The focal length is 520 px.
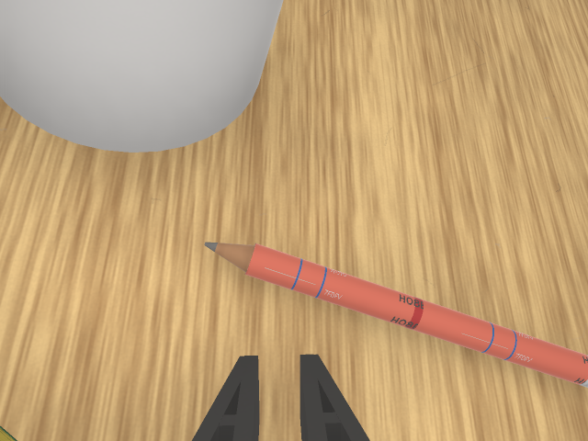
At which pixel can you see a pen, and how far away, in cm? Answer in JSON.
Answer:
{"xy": [405, 310], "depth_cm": 13.9}

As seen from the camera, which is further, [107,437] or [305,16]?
[305,16]

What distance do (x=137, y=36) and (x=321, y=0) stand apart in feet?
0.363

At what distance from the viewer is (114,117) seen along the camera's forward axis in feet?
0.442

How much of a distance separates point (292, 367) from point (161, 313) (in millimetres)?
36

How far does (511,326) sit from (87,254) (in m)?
0.122

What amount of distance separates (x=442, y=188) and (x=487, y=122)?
4.1 centimetres

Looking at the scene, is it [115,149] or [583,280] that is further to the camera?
[583,280]

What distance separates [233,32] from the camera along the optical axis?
12.4 centimetres

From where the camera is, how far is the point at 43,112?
0.137 m

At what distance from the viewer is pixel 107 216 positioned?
0.452ft

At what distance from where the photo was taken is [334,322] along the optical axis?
141 mm

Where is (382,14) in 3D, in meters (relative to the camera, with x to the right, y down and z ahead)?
(0.036, -0.083, 0.208)

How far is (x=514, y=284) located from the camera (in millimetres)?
163

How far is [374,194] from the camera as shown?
16.5 centimetres

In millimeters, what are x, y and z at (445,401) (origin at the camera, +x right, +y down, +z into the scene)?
(40, 48, 139)

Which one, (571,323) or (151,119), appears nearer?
(151,119)

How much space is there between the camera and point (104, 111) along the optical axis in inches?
5.22
